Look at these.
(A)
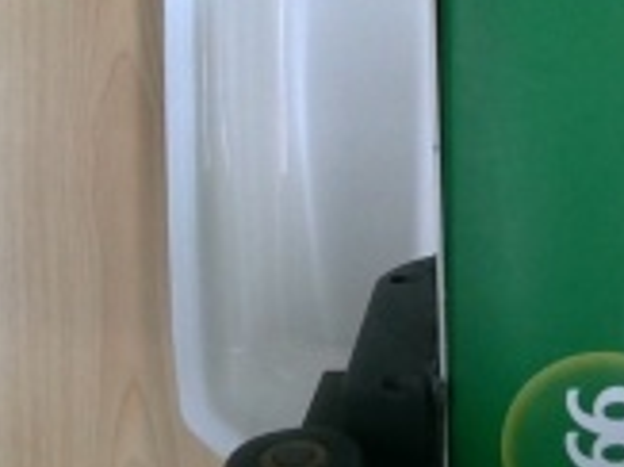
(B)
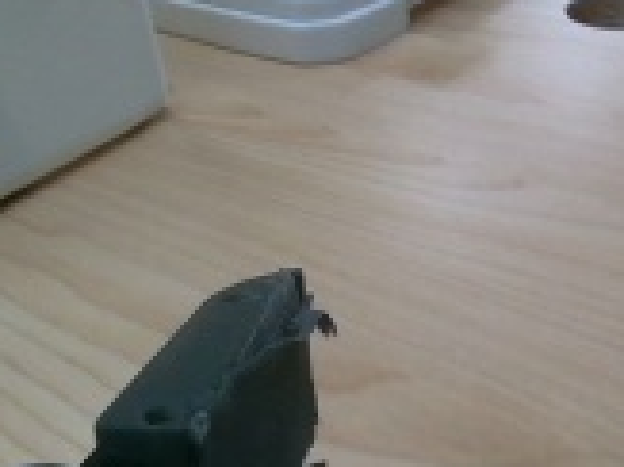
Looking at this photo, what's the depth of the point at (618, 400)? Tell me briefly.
I'd estimate 188 millimeters.
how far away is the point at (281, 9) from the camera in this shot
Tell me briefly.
The point at (281, 9) sits about 378 millimeters away.
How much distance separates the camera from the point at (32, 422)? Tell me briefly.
About 219 millimeters from the camera.
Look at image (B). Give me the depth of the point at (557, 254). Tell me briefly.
About 239 millimeters.
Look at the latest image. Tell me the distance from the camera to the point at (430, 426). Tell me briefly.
That's 193 millimeters.
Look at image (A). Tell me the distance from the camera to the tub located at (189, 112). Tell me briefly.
That's 214 millimeters.
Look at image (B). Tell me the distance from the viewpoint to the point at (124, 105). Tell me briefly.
I'd say 330 millimeters.
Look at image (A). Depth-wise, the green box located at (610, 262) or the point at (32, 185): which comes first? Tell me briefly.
The closer one is the green box located at (610, 262).
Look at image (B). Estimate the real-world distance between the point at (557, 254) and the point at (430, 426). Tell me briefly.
They're about 75 millimeters apart.
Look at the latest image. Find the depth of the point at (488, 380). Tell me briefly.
Looks like 202 millimeters.
